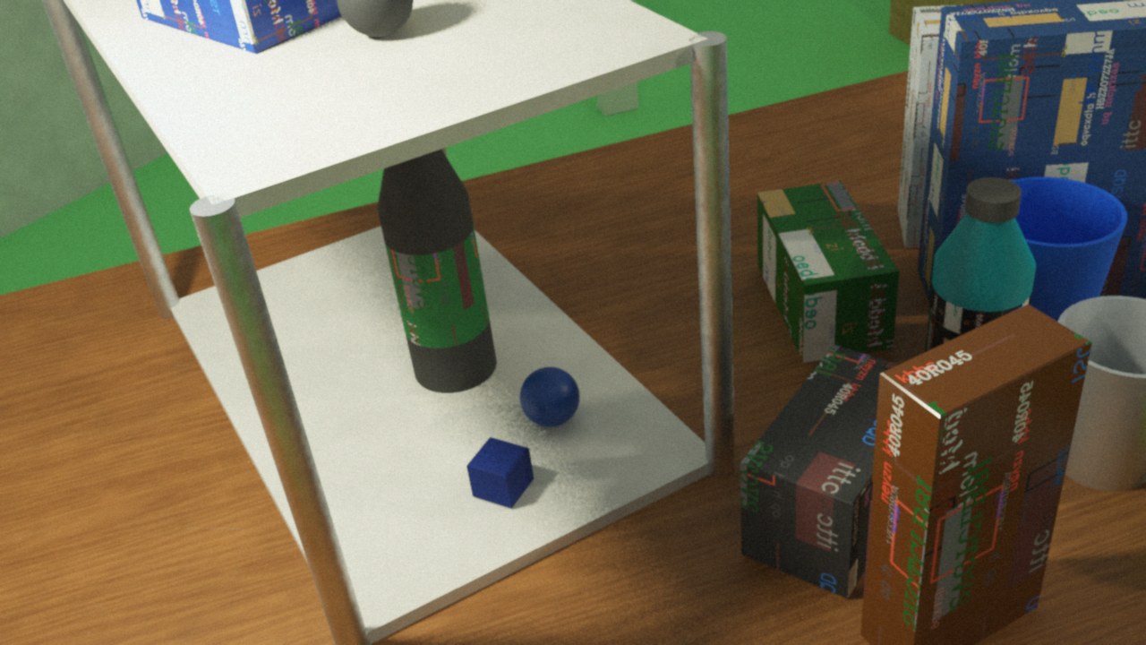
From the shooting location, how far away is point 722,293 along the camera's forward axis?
648 mm

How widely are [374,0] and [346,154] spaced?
12.2 cm

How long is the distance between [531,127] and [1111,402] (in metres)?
2.22

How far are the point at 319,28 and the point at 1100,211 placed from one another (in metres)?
0.51

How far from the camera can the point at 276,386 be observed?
52.7cm

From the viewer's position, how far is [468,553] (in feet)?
2.25

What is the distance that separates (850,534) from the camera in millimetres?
613

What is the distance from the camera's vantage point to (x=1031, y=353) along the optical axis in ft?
1.70

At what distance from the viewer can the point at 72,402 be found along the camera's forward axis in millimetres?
861

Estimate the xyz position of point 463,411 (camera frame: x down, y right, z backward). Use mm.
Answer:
(61, -75, -793)

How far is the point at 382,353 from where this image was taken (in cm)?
85.7

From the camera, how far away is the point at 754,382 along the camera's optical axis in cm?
80.4

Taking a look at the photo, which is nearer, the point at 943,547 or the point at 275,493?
the point at 943,547

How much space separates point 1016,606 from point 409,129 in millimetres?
400

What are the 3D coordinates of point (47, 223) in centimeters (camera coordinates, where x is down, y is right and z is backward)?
(-22.3, -118.8, -261.2)

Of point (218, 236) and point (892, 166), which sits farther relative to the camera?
point (892, 166)

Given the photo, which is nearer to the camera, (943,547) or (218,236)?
(218,236)
